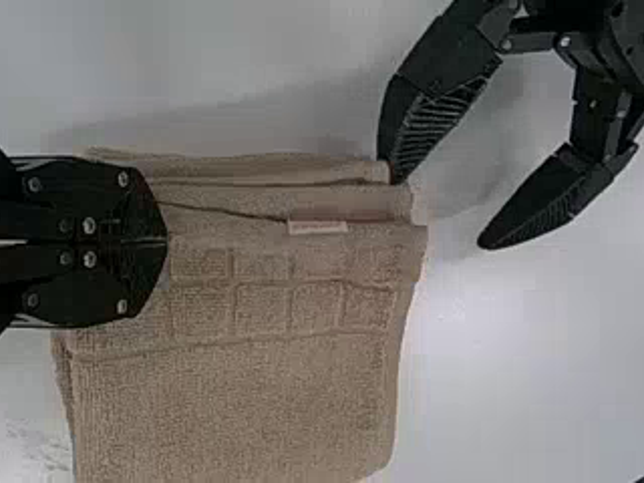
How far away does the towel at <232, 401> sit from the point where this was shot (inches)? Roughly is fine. around 9 inches
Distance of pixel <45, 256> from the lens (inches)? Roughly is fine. around 5 inches
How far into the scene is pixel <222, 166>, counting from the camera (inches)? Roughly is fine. around 8 inches
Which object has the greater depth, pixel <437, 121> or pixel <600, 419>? pixel <600, 419>
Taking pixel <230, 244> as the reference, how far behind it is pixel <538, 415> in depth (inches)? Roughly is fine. around 7 inches
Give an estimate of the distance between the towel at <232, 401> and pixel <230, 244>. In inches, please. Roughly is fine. around 4 inches
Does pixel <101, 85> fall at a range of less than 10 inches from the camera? yes
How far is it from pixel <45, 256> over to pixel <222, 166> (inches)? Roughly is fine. around 4 inches
